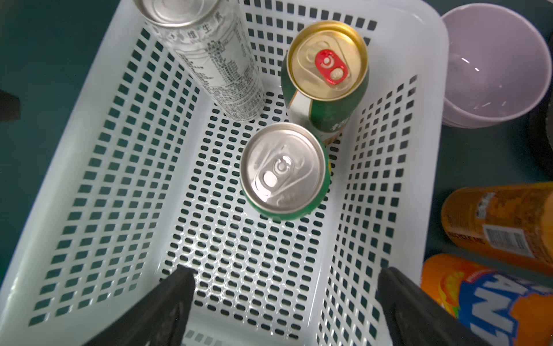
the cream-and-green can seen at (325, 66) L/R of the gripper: Right.
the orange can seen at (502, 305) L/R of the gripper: Right.
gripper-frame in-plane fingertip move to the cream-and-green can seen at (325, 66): Right: 3cm; up: 9cm.
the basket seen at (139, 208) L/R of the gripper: Left.
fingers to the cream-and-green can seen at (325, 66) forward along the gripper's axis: 9cm.
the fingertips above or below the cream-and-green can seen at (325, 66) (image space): Below.
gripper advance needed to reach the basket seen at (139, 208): 10cm.
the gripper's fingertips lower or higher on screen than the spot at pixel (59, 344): Higher.
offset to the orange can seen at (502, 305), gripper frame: Right: 15cm; down: 5cm; forward: 2cm.
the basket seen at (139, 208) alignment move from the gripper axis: Left: 15cm; down: 4cm.
